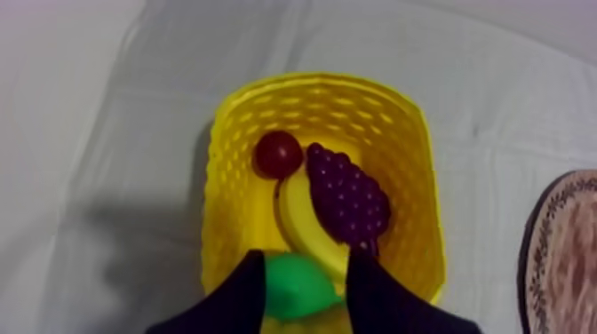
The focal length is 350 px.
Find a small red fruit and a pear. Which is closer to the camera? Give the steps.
Small red fruit: pixel (278, 153), depth ≈ 36.0 cm
Pear: pixel (298, 287), depth ≈ 29.5 cm
Comparison: 29.5 < 36.0
Closer to the camera: pear
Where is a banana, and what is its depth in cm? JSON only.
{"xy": [300, 222], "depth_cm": 34.0}
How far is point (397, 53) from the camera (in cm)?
46.5
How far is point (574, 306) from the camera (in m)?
0.33
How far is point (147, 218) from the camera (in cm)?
38.2
